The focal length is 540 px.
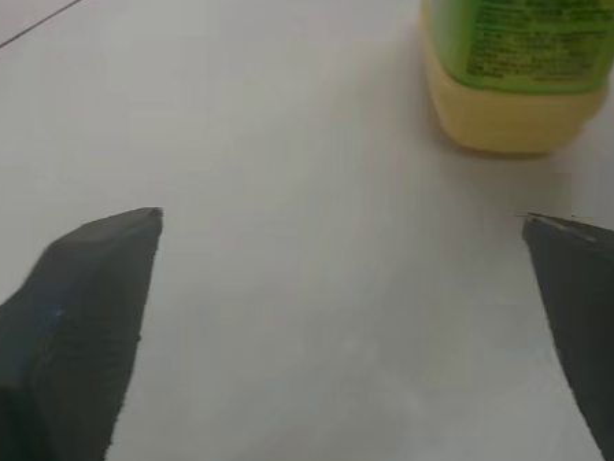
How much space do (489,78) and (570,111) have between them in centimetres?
3.2

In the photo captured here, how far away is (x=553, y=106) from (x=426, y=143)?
0.05 meters

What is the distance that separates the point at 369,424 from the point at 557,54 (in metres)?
0.13

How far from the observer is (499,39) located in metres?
0.17

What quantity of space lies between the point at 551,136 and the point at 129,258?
6.49 inches

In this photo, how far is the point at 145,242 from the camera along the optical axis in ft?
0.31

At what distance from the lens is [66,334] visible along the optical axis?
6.3 centimetres

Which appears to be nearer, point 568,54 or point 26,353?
point 26,353

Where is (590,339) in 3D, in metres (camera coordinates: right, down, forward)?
(0.042, 0.016, 0.081)

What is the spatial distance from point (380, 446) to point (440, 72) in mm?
127

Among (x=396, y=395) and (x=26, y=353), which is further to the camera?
(x=396, y=395)

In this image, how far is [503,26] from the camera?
166mm

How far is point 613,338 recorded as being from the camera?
74 mm

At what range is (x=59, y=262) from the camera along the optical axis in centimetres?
7.2

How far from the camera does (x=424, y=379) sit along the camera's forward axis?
157mm

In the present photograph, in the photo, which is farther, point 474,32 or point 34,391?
point 474,32

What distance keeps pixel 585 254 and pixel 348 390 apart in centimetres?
9.2

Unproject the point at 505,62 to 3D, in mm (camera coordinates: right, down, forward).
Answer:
(65, -56, 174)

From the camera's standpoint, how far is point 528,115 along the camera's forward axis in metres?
0.19

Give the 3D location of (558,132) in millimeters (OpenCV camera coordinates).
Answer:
(91, -35, 192)

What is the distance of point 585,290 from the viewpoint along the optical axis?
81 millimetres
